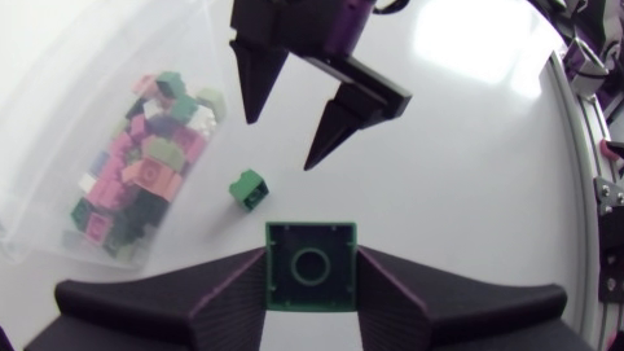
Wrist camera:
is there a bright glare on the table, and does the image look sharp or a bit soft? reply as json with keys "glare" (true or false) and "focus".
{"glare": true, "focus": "a bit soft"}
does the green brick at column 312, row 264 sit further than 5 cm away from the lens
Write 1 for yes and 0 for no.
1
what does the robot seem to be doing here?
picking up and sorting toy bricks
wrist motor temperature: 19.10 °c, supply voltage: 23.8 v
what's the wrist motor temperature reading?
the wrist motor is at 19.10 °c.
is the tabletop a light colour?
yes, it's whitish
